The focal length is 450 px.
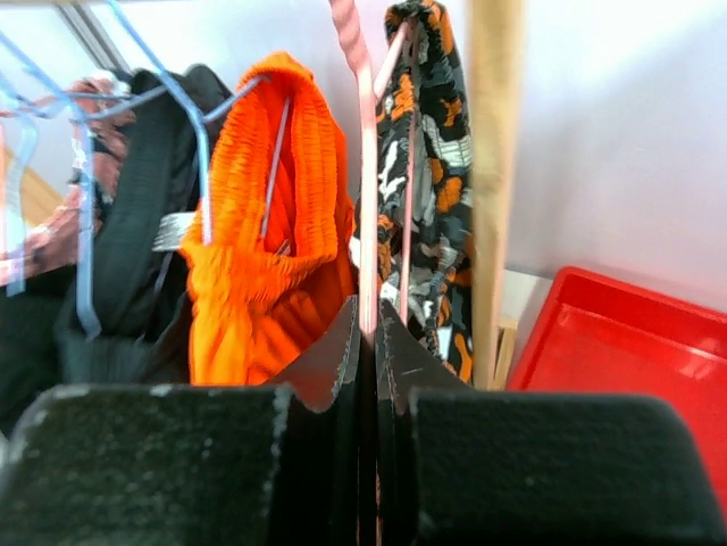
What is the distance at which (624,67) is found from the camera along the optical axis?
0.407 m

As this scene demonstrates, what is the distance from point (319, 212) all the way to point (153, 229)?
0.472 ft

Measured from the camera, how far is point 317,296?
16.76 inches

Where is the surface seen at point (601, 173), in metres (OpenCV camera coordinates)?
(0.259, -0.083, 0.500)

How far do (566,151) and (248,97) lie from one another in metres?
0.344

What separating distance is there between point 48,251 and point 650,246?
2.114 ft

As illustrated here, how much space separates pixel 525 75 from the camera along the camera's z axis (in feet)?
1.469

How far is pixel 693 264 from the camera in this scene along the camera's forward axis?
0.553 m

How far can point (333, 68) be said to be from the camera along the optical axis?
0.532m

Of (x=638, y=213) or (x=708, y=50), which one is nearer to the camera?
(x=708, y=50)

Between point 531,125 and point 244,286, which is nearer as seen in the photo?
point 244,286

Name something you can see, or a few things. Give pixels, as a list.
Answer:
- patterned shorts (432, 149)

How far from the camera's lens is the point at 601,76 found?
0.420 meters

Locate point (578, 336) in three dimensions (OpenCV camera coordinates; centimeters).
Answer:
(28.1, 11.9, 59.4)

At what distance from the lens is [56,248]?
361 millimetres

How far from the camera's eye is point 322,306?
435mm

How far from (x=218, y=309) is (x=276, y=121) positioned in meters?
0.200

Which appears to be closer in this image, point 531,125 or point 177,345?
point 177,345
